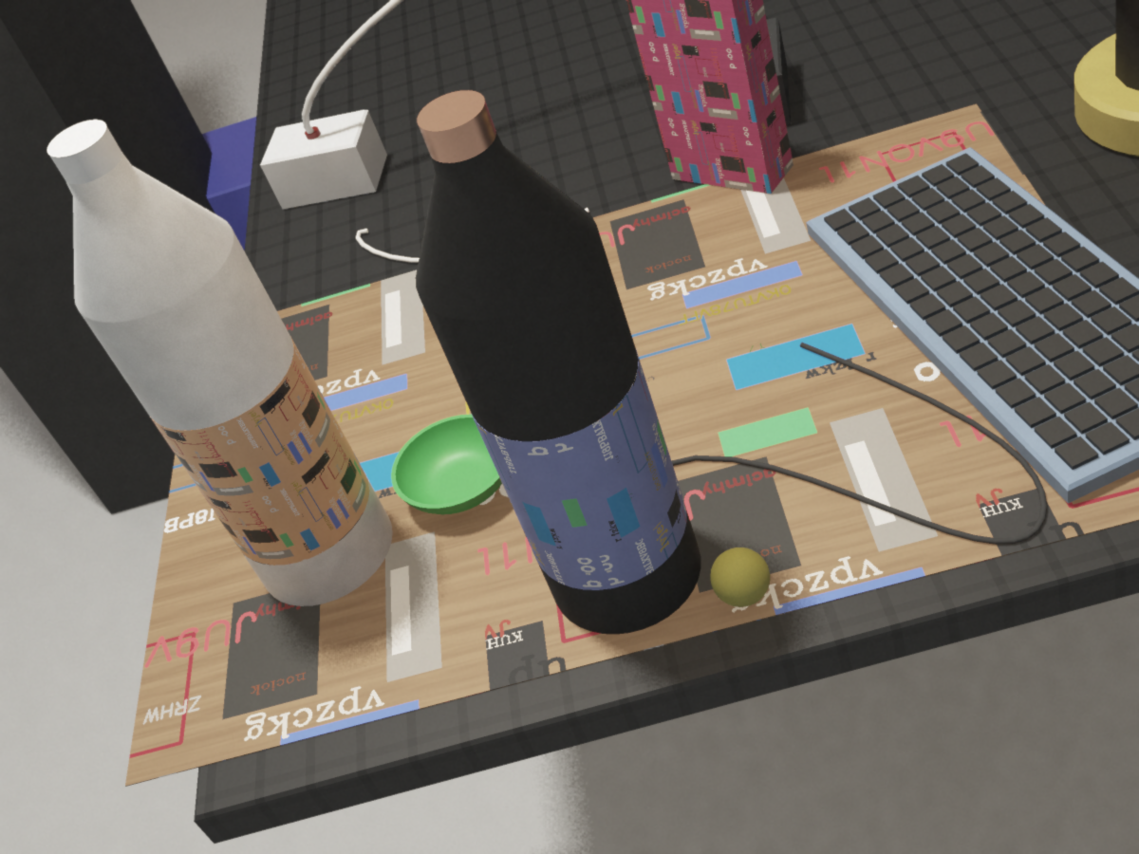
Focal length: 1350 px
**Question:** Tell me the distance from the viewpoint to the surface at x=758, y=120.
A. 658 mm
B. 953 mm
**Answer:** B

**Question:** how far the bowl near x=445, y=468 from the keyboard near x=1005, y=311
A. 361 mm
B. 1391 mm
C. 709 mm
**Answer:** A

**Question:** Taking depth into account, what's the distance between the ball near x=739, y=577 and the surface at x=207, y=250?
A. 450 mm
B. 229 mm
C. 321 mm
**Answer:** C

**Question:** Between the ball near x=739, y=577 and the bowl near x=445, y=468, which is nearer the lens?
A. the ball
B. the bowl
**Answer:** A

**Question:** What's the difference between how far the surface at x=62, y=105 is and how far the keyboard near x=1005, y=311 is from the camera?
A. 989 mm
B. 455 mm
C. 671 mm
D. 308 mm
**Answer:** A

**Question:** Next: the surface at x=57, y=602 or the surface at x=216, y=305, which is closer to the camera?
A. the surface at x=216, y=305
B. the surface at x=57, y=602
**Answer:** A

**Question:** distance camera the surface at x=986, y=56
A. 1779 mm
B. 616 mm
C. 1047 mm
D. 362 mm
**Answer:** C

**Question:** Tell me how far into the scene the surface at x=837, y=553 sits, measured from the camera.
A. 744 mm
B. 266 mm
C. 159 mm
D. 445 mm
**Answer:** A

